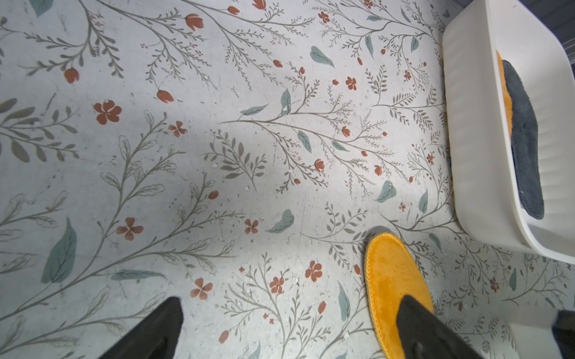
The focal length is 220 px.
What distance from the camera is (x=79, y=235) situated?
0.139m

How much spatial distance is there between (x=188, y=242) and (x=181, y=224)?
13 millimetres

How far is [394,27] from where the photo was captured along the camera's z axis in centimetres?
32.0

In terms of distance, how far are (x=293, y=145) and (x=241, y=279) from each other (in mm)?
120

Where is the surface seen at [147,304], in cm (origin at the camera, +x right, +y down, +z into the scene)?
(-9.3, 7.8, 14.5)

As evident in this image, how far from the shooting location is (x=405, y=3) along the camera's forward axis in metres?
0.345

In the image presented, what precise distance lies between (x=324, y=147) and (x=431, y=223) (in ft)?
0.543

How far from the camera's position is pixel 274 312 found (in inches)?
6.93

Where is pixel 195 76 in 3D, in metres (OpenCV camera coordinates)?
(-0.078, -0.082, 0.189)

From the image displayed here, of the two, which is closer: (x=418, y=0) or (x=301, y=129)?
(x=301, y=129)

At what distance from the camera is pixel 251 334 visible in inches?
6.54

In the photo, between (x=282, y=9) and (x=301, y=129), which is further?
(x=282, y=9)

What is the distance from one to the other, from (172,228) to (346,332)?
0.563 ft

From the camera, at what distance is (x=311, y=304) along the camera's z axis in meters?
0.189

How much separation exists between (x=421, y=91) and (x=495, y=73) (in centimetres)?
7.7

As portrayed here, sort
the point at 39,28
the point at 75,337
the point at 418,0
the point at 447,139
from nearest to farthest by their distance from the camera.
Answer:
1. the point at 75,337
2. the point at 39,28
3. the point at 447,139
4. the point at 418,0

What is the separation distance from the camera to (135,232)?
151mm

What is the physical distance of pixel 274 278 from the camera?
0.181m

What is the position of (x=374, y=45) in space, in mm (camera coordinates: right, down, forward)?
(115, -166, 293)

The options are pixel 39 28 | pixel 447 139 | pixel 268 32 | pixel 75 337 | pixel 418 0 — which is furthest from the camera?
pixel 418 0

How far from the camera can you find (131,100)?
16.6cm

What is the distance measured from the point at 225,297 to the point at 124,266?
0.230ft

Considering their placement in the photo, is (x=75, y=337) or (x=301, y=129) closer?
(x=75, y=337)
